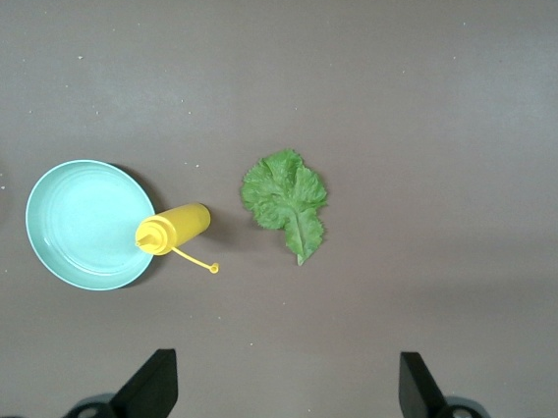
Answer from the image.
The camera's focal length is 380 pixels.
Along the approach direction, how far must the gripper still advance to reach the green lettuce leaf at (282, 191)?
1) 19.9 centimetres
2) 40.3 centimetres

2

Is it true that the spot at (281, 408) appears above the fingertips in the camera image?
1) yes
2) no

2

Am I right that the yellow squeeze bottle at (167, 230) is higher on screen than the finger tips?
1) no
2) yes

2

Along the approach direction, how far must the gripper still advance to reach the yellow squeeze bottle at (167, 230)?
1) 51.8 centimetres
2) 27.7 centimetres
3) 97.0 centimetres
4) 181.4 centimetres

2

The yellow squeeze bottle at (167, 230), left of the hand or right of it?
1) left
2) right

1

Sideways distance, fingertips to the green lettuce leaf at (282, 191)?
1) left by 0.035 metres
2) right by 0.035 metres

1

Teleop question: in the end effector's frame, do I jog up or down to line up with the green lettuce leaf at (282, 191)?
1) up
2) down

1

